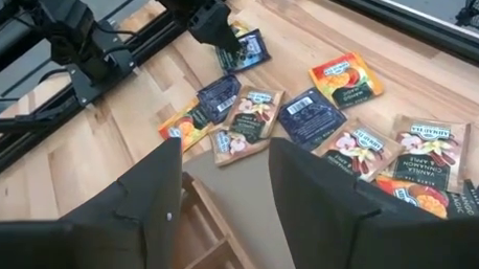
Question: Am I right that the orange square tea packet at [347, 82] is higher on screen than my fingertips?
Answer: yes

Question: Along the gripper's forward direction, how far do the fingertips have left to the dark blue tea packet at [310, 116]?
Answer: 278 mm

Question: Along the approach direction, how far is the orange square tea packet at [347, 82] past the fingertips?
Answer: 301 mm

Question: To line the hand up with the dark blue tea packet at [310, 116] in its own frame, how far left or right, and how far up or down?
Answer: 126 mm right; 114 mm down

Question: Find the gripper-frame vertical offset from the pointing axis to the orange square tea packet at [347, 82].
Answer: 78 mm down

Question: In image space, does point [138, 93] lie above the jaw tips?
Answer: yes

